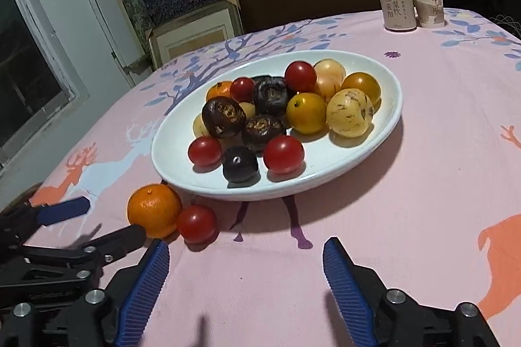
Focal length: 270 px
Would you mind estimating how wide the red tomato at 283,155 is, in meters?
Maybe 0.031 m.
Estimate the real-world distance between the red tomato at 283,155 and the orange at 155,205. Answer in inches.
Around 4.1 in, point to point.
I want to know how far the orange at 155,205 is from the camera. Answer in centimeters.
It's roughly 20.3 cm from the lens.
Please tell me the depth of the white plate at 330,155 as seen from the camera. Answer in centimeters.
About 21.6 cm.
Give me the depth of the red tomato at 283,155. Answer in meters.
It's 0.201 m away.
